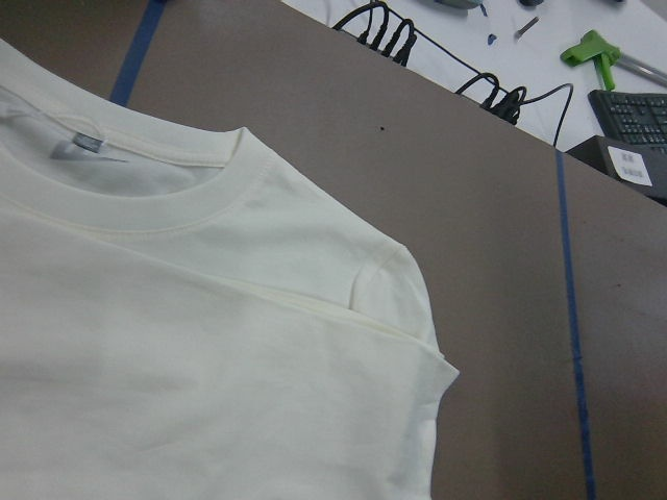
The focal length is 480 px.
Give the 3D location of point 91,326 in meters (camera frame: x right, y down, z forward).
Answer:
(-0.124, 0.038, 0.248)

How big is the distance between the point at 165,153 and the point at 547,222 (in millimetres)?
349

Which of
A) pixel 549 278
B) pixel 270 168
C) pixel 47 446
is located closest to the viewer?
pixel 47 446

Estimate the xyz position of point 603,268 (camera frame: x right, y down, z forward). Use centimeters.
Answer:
(26.9, 1.5, 48.2)

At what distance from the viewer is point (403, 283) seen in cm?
35.5

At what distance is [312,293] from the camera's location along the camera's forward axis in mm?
317

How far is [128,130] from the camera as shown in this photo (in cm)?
29.3

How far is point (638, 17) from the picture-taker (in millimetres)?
1047

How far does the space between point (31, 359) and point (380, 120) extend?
0.970ft

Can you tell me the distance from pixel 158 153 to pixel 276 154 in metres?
0.079

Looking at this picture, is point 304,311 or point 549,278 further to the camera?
point 549,278

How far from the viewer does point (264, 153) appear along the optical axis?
1.093ft

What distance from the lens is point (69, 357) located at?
0.238 m

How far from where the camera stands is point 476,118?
0.462m

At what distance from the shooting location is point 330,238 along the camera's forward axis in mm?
338

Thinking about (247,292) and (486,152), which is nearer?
(247,292)

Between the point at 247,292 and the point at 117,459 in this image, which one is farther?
the point at 247,292

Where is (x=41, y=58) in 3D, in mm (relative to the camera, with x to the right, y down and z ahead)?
(-171, -113, 281)

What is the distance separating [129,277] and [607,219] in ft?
1.554

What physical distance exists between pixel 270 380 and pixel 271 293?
0.053 m

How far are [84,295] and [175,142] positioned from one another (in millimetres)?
110

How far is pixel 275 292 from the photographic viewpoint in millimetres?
305

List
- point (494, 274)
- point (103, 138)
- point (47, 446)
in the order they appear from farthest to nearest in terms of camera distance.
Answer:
1. point (494, 274)
2. point (103, 138)
3. point (47, 446)
